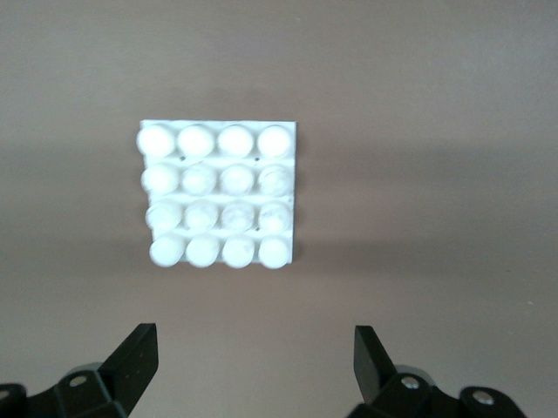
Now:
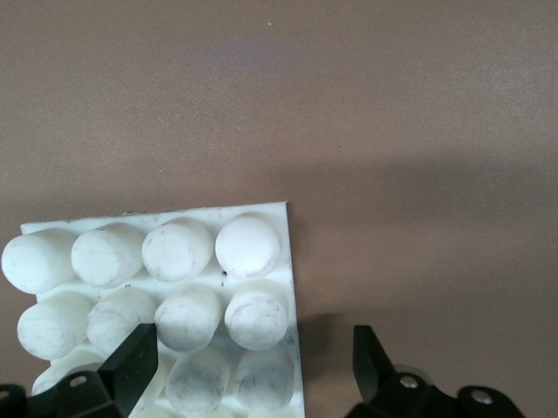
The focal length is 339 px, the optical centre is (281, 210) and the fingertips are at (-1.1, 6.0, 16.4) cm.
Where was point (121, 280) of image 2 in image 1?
[201, 157]
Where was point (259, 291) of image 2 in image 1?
[278, 166]
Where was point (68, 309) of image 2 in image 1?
[171, 169]
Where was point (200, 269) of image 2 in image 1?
[246, 153]
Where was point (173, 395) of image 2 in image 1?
[226, 220]
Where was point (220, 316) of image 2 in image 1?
[255, 180]
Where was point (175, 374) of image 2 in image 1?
[228, 208]
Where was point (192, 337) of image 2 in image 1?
[240, 188]
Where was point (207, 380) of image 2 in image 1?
[245, 213]
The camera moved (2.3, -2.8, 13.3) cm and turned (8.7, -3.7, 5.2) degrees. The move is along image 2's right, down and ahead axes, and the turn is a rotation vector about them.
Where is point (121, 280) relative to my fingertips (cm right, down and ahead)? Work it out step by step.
In image 1: (201, 157)
Lens distortion: small
Corrected for the turn = (201, 157) rotated by (-8.7, 3.7, -5.2) degrees = (222, 215)
Parallax in x = 222 - 121 = 101 px
Pixels from centre = 222 - 281 = -59 px
Depth = (focal length * move right - pixels from centre * move ahead) / parallax = (339 * 2.3 - (-59) * 13.3) / 101 = (779.7 - (-784.7)) / 101 = 1564.4 / 101 = 15.5 cm
Right of the camera = (x - centre x) * depth / focal length = (121 - 281) * 15.5 / 339 = -7.3 cm
Down from the camera = (y - centre y) * depth / focal length = (280 - 210) * 15.5 / 339 = 3.2 cm
From the fingertips = (right, down, depth) - fingertips = (-7.3, 3.2, 15.5) - (-1.1, 6.0, 16.4) = (-6.2, -2.8, -0.9) cm
Between the fingers? no
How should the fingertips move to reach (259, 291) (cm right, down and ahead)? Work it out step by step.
In image 1: (278, 166)
Lens distortion: small
Corrected for the turn = (278, 166) rotated by (-8.7, 3.7, -5.2) degrees = (298, 217)
Parallax in y = 217 - 291 = -74 px
Pixels from centre = 217 - 210 = 7 px
Depth = (focal length * move down - pixels from centre * move ahead) / parallax = (339 * (-2.8) - 7 * 13.3) / (-74) = (-949.2 - 93.1) / (-74) = -1042.3 / (-74) = 14.1 cm
Right of the camera = (x - centre x) * depth / focal length = (259 - 281) * 14.1 / 339 = -0.9 cm
Down from the camera = (y - centre y) * depth / focal length = (291 - 210) * 14.1 / 339 = 3.4 cm
From the fingertips = (right, down, depth) - fingertips = (-0.9, 3.4, 14.1) - (-1.1, 6.0, 16.4) = (0.2, -2.6, -2.3) cm
Between the fingers? no
